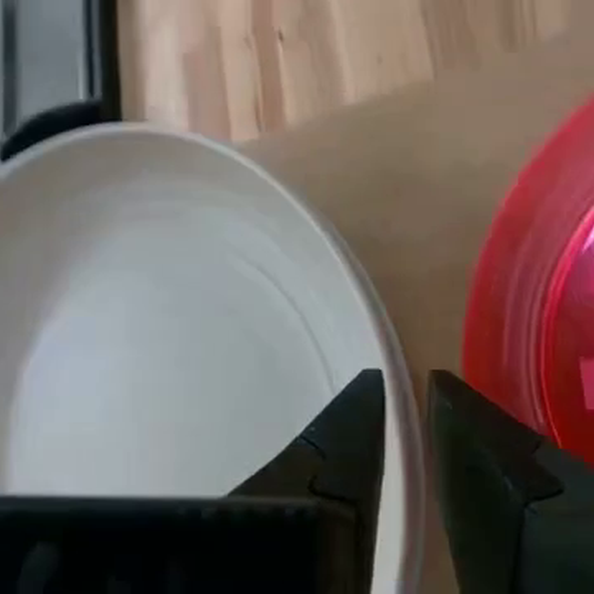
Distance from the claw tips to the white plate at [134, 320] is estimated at 123 mm.
